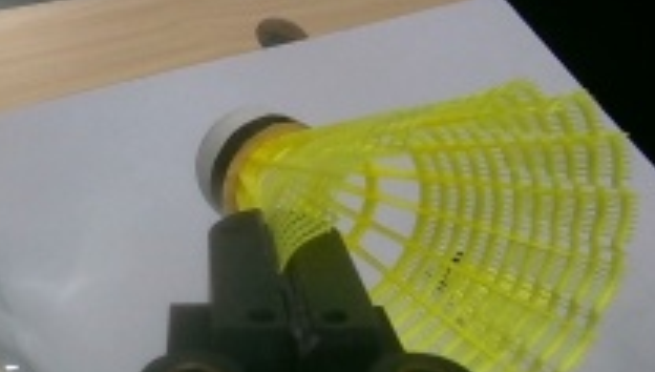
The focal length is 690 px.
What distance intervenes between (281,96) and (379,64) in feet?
0.351

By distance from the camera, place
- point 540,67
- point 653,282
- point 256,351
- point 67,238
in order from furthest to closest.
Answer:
point 540,67 → point 653,282 → point 67,238 → point 256,351

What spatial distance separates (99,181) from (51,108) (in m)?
0.061

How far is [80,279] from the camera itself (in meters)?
0.370

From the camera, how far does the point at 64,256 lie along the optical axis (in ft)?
1.224

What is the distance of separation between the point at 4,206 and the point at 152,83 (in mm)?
145

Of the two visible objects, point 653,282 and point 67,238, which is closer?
point 67,238

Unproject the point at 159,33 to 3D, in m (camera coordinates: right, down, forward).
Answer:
(-0.133, -0.120, 0.531)

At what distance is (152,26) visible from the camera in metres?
0.532

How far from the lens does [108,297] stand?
1.220ft

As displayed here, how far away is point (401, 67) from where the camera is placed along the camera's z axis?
59.7 cm

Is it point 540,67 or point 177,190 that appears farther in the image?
point 540,67

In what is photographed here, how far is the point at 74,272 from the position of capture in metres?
0.371

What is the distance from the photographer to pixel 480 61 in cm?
64.7

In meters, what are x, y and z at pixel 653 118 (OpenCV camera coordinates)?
(0.454, -0.093, 1.075)

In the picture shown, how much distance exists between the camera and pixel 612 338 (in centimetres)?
52.6

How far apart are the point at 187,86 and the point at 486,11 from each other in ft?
1.106
